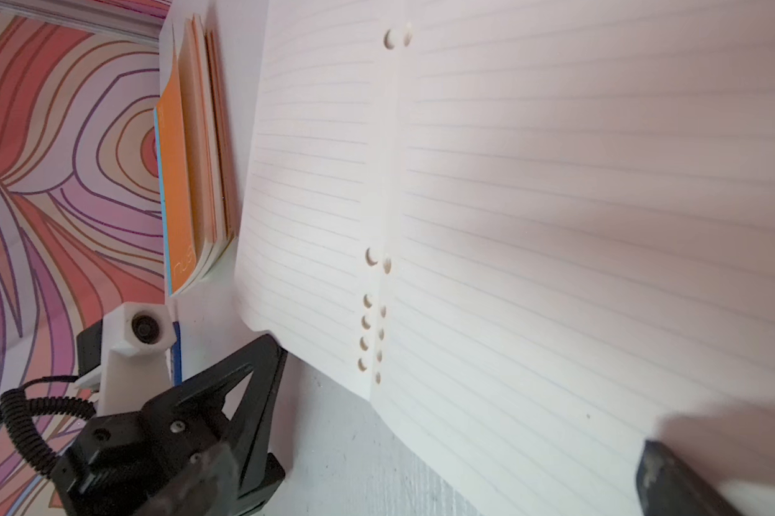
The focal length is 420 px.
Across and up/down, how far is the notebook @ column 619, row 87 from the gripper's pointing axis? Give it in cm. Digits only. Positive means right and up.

(+4.2, +7.2)

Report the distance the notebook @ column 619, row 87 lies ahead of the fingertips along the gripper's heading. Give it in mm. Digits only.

42

